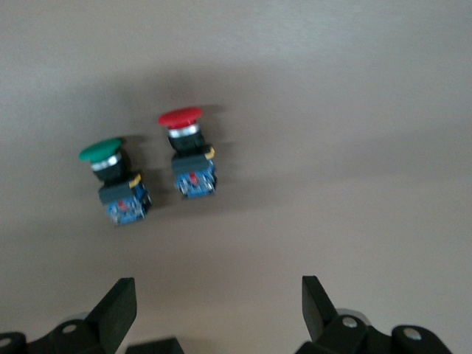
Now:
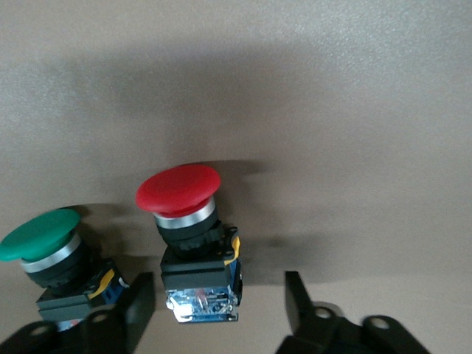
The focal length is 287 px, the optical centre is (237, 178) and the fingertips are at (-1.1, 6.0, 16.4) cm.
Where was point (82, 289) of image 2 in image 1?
[124, 182]
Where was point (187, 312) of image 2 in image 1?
[186, 190]
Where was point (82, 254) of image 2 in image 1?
[122, 165]
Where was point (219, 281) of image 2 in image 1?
[203, 168]
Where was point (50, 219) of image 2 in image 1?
[105, 141]
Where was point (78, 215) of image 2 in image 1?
[120, 141]
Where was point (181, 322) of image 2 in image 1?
[183, 198]
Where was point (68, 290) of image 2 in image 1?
[117, 182]
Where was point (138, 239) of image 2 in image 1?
[154, 157]
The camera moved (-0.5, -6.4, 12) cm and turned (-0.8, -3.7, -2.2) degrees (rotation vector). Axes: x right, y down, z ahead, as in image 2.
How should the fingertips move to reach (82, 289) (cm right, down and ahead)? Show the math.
Match in image 1: (124, 182)
Lens distortion: small
Corrected for the turn = (124, 182) rotated by (0.8, 3.7, 2.2) degrees = (145, 174)
Disparity in y = 174 - 289 = -115 px
Pixels from centre = 174 - 178 = -4 px
Depth = (focal length * move down - pixels from centre * move ahead) / disparity = (287 * (-6.4) - (-4) * 12) / (-115) = (-1836.8 - (-48)) / (-115) = -1788.8 / (-115) = 15.6 cm
Right of the camera ≈ -8.6 cm
Down from the camera ≈ 6.1 cm
From the fingertips = (right, down, depth) - fingertips = (-8.6, 6.1, 15.6) - (-1.1, 6.0, 16.4) = (-7.5, 0.1, -0.8) cm
If I closed now, would that point be between the fingertips? no
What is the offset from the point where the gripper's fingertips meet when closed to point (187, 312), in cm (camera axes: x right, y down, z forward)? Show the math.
Match in image 1: (186, 190)
Lens distortion: small
Corrected for the turn = (186, 190) rotated by (0.8, 3.7, 2.2) degrees = (205, 184)
Disparity in y = 184 - 312 = -128 px
Pixels from centre = 184 - 178 = 6 px
Depth = (focal length * move down - pixels from centre * move ahead) / disparity = (287 * (-6.4) - 6 * 12) / (-128) = (-1836.8 - 72) / (-128) = -1908.8 / (-128) = 14.9 cm
Right of the camera = (x - centre x) * depth / focal length = (187 - 237) * 14.9 / 287 = -2.6 cm
Down from the camera = (y - centre y) * depth / focal length = (312 - 178) * 14.9 / 287 = 7.0 cm
From the fingertips = (right, down, depth) - fingertips = (-2.6, 7.0, 14.9) - (-1.1, 6.0, 16.4) = (-1.5, 1.0, -1.5) cm
If I closed now, would that point be between the fingertips? yes
